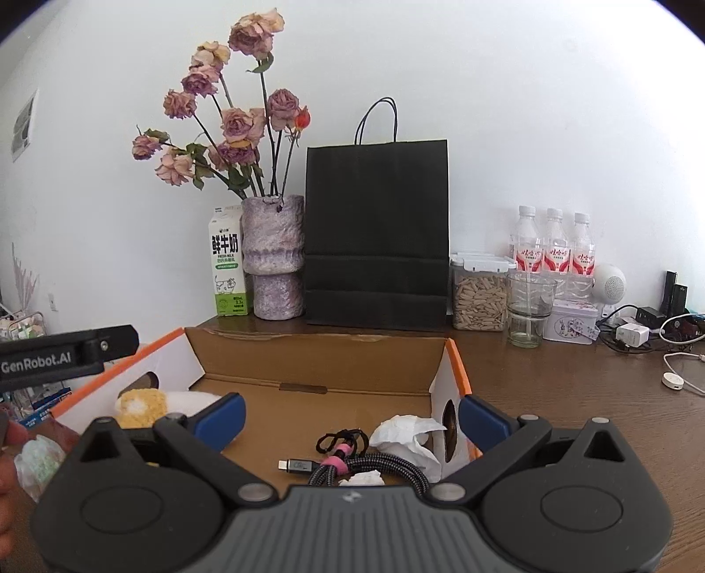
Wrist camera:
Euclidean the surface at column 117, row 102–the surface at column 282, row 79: 0.654m
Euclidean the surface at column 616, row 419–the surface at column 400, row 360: 0.274m
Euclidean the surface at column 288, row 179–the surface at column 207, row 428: 0.672m
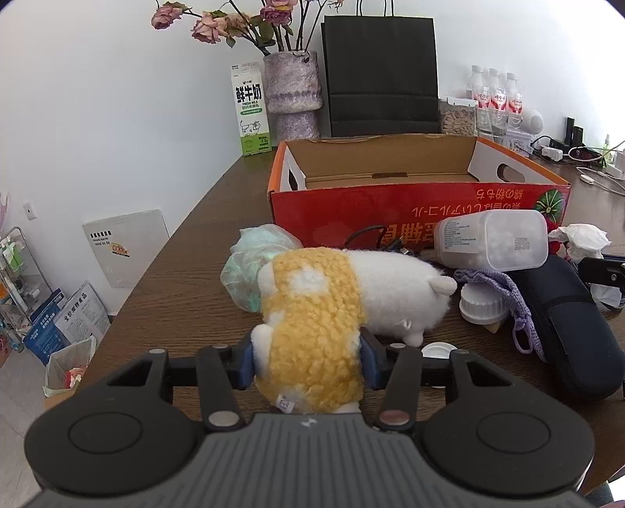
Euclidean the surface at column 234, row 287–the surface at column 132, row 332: 0.110m
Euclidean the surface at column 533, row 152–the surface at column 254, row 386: 0.842m
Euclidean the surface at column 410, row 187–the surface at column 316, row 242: 0.094m
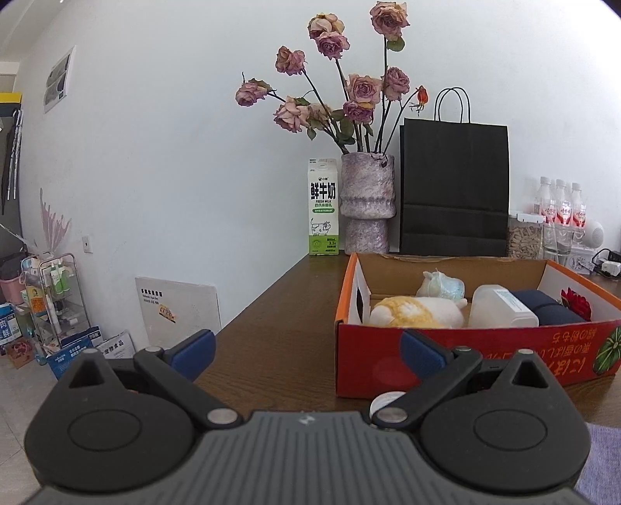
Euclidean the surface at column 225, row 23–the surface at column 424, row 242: 0.949m
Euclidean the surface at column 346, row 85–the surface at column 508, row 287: 0.499m
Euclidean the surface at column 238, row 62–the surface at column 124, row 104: 0.568m
